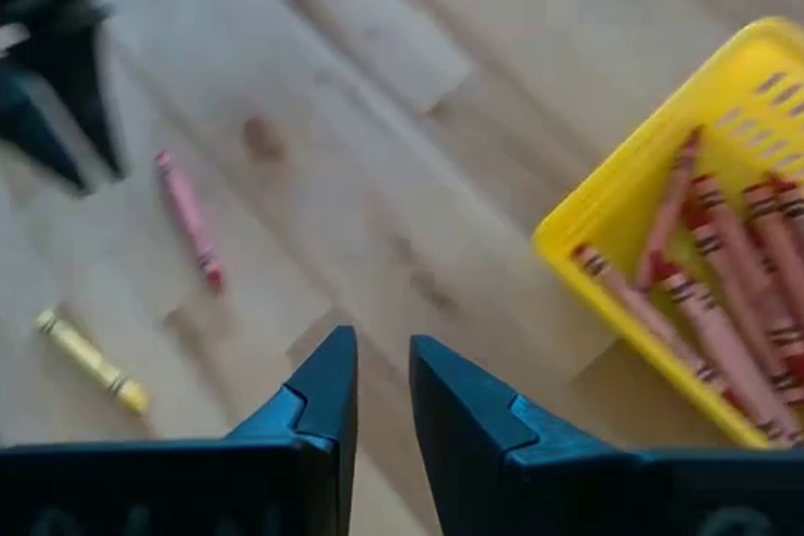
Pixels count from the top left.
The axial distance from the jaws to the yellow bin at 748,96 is 4.1 inches.
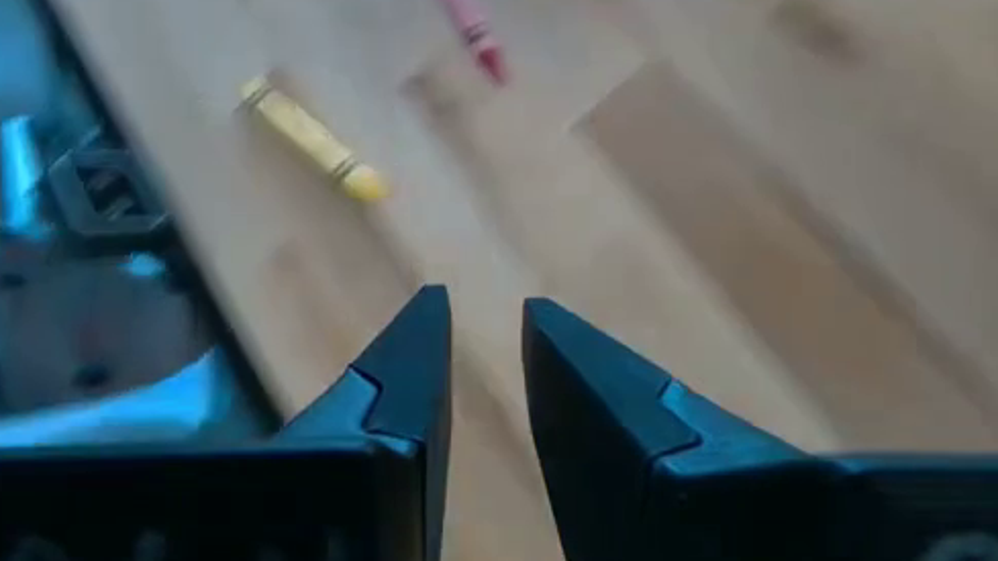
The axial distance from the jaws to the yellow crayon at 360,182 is 7.0 inches.
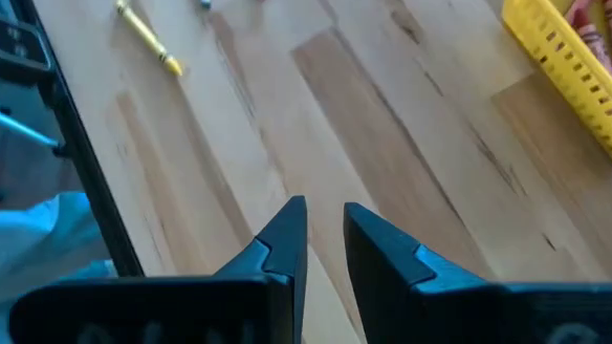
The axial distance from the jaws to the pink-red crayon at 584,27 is 4.7 inches.
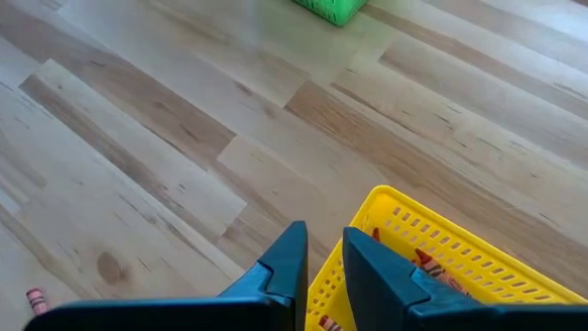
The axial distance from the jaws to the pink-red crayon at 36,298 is 4.5 inches.
